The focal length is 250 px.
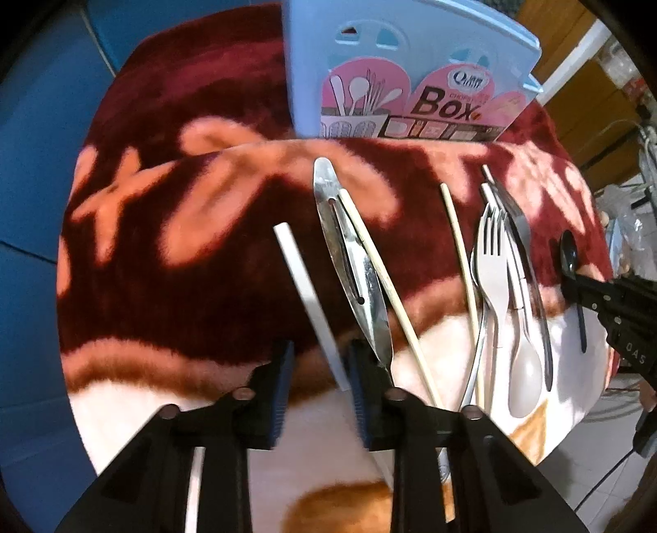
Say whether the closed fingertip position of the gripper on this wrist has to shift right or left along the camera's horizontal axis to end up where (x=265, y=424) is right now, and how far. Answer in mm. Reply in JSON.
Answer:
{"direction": "left", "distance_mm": 18}

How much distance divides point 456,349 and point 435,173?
0.111 meters

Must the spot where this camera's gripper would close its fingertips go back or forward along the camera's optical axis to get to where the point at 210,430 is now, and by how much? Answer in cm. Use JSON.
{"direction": "back", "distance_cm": 6.8}

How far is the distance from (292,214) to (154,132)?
5.83 inches

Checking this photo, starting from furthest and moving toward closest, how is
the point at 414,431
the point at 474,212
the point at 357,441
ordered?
the point at 474,212, the point at 357,441, the point at 414,431

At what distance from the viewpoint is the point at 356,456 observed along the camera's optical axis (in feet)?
0.370

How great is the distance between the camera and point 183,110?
147mm

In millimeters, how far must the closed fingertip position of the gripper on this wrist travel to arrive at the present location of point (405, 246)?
70

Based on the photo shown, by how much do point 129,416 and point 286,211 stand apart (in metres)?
0.157

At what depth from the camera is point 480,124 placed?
0.454 feet

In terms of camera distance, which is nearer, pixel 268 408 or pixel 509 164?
pixel 268 408

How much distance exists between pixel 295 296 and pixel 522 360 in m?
0.149

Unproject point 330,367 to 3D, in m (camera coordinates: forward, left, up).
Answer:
(0.120, -0.004, -0.043)

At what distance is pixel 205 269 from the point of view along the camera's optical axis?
0.123 metres

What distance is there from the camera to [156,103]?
14.2cm

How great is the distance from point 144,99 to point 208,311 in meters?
0.210

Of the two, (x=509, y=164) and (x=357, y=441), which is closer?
(x=357, y=441)

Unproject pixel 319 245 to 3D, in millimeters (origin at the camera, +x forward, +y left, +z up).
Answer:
(129, 2, 18)

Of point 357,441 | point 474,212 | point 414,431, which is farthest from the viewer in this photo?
point 474,212

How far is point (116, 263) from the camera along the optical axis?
0.118 metres

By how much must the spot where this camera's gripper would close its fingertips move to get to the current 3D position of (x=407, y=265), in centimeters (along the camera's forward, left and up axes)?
(0.0, -4.6, 4.3)

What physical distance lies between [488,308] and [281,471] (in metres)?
0.151

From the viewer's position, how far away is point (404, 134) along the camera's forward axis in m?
0.149

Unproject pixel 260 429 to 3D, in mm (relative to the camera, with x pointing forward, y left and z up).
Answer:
(68, 19, -47)

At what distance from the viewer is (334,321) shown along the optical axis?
0.406 feet

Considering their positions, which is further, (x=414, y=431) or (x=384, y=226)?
(x=384, y=226)

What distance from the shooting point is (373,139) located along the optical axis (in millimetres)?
147
